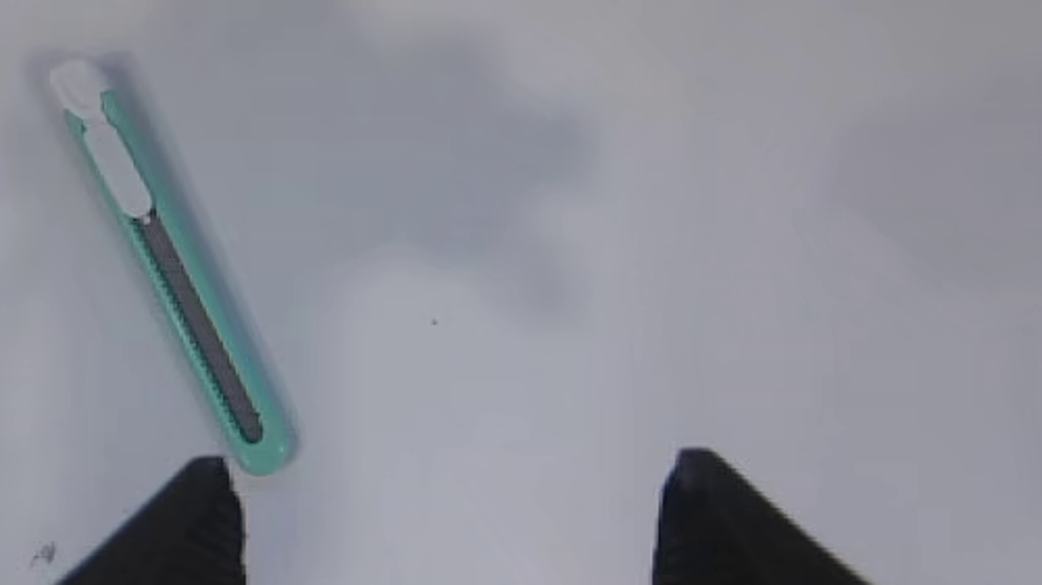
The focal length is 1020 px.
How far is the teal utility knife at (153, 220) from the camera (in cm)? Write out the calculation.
Real size ≈ 12.8 cm
Edges: (73, 61), (278, 466)
Size in the image = √((278 - 73)² + (466 - 61)²) = 454 px
Distance = focal length × real size / size in the image = 1020 × 12.8 / 454 = 28.8 cm
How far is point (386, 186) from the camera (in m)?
0.301
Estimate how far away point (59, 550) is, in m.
0.294
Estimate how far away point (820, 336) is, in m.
0.305
